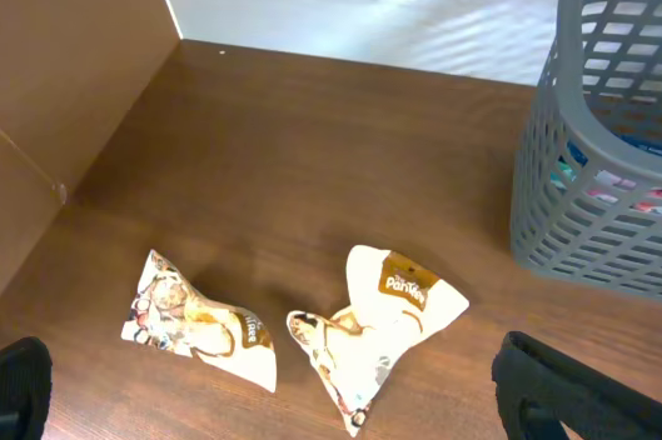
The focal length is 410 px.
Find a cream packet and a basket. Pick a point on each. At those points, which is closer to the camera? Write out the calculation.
Cream packet: at (199, 328), depth ≈ 48.4 cm
Basket: at (600, 219), depth ≈ 34.7 cm
Comparison: 34.7 < 48.4
Closer: basket
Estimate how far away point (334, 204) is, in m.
0.603
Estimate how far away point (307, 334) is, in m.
0.449
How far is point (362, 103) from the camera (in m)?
0.700
